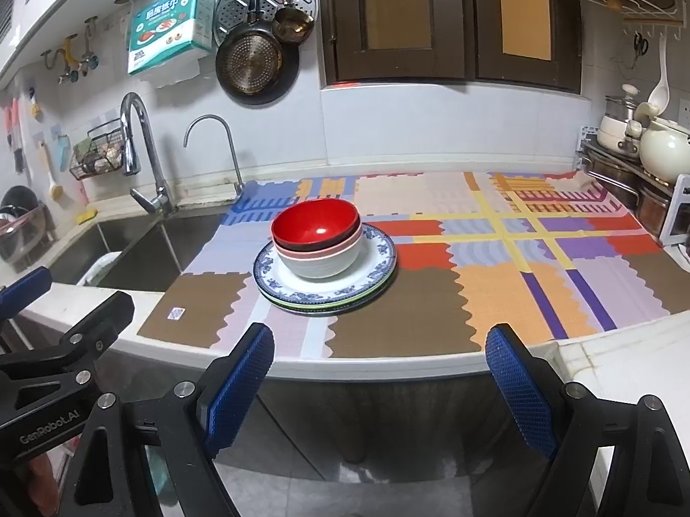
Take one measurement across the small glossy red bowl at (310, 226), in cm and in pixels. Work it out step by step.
True size: about 12.4 cm
Edges: (271, 232), (359, 217)
Size in pixels = sqrt((359 - 271)^2 + (232 - 217)^2) = 89 px
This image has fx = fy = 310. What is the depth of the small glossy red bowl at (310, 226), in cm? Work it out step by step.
Depth = focal length * true size / size in pixels = 310 * 12.4 / 89 = 43.2 cm
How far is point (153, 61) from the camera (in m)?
0.49
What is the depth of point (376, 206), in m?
0.66
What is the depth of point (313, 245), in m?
0.37
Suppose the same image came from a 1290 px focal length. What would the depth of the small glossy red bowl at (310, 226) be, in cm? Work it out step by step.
Depth = focal length * true size / size in pixels = 1290 * 12.4 / 89 = 179.7 cm
